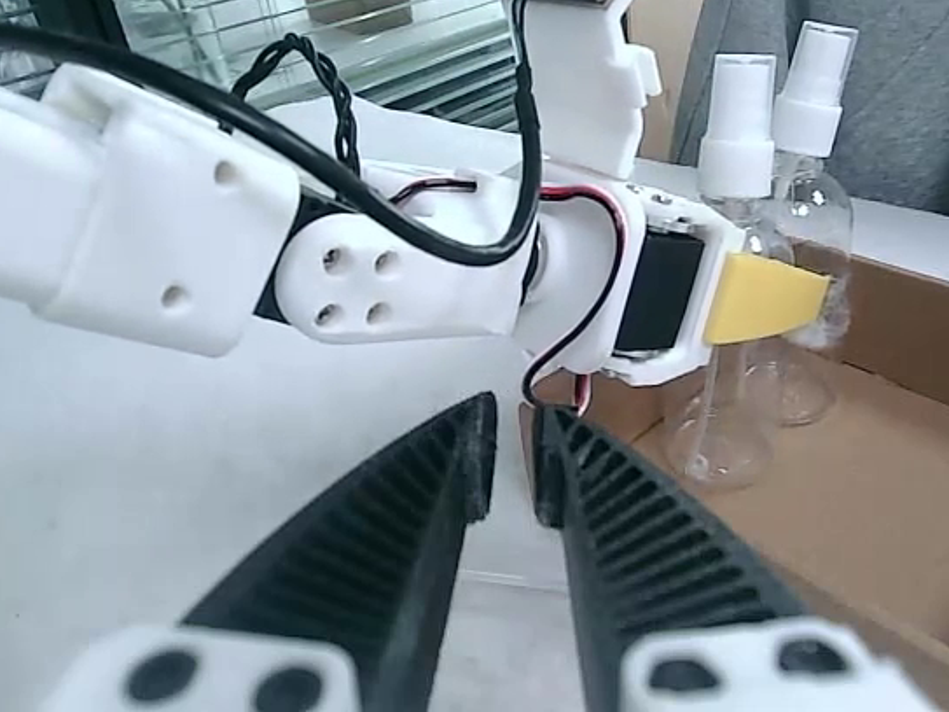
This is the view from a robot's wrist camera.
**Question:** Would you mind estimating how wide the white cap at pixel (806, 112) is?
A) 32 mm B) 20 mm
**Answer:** B

